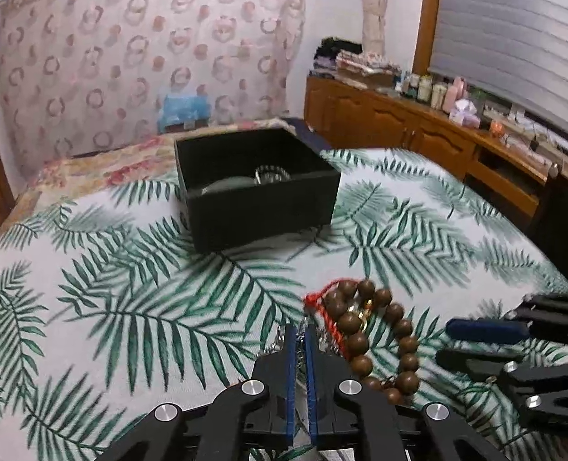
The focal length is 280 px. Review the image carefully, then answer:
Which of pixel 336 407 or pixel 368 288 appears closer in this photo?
pixel 336 407

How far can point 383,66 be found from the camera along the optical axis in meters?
1.476

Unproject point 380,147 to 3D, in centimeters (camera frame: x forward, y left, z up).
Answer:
(156.3, -56.6, 51.0)

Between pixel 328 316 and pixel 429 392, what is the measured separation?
84 millimetres

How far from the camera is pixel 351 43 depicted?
1751 mm

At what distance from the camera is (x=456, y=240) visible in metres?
0.264

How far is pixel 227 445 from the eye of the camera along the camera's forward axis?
0.052 m

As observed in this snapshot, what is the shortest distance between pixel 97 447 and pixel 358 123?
73.68 inches

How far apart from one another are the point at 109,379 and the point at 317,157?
0.814ft

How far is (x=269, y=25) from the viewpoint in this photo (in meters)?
1.655

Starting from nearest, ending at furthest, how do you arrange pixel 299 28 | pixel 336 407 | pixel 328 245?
pixel 336 407, pixel 328 245, pixel 299 28

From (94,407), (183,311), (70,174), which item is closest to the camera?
(94,407)

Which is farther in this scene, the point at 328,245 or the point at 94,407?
the point at 328,245

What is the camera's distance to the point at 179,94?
1.754m

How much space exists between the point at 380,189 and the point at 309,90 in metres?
2.071

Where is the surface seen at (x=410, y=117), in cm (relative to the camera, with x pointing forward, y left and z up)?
(129.5, -65.8, 61.9)

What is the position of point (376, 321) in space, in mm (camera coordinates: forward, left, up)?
(180, -65, -63)

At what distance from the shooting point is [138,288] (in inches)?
7.45

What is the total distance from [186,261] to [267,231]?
0.072 m

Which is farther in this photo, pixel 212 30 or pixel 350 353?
pixel 212 30

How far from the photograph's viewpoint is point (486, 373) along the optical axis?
0.353 ft

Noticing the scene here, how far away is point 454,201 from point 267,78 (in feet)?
6.476

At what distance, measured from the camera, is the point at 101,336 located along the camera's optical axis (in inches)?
6.02
